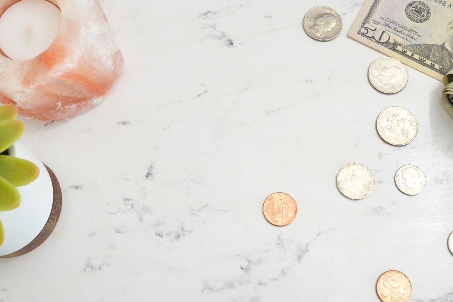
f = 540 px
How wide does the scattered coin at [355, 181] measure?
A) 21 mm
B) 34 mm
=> A)
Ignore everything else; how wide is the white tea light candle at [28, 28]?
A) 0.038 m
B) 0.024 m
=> A)
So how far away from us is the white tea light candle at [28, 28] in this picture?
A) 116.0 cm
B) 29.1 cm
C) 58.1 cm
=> B)
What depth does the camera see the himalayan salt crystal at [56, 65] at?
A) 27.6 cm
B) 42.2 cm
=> A)
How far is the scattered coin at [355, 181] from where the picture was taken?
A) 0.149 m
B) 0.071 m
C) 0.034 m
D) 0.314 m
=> D)
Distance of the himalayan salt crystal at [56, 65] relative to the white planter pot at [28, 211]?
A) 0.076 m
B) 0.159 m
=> A)
